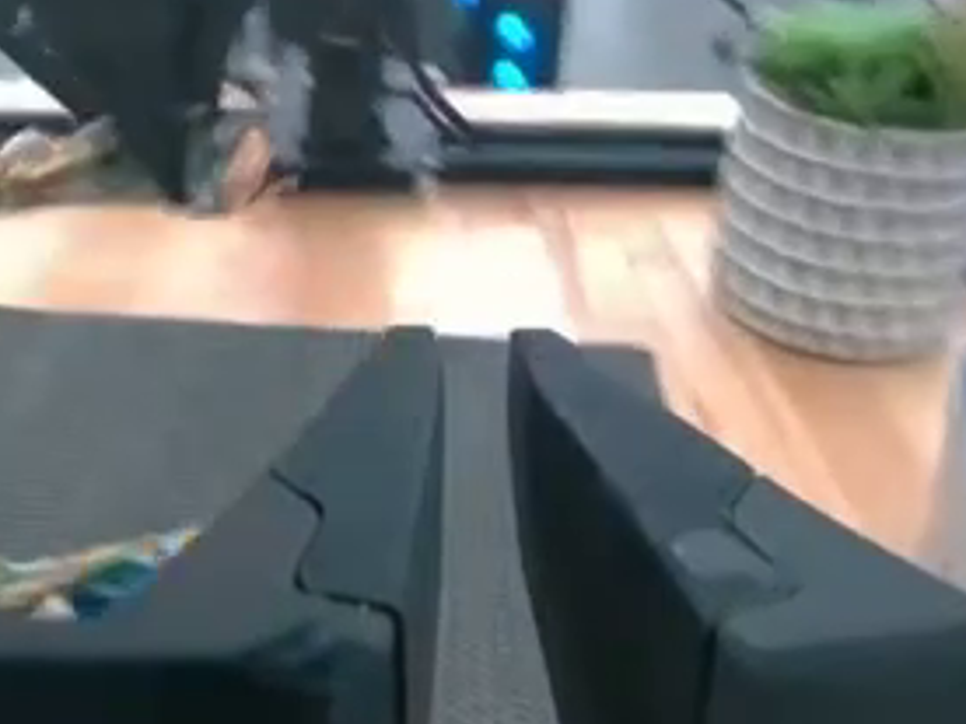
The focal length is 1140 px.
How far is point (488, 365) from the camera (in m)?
0.565
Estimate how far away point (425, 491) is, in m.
0.074
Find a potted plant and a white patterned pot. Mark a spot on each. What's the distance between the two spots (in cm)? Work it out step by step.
Potted plant: at (866, 138), depth ~ 52.4 cm
White patterned pot: at (852, 204), depth ~ 53.9 cm
Offset across the image ~ 3.1 cm
Depth offset = 53.9 - 52.4 = 1.5 cm
Straight-line distance = sqrt(offset across the image**2 + depth offset**2) = sqrt(3.1**2 + 1.5**2) = 3.4 cm
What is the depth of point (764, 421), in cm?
52.9
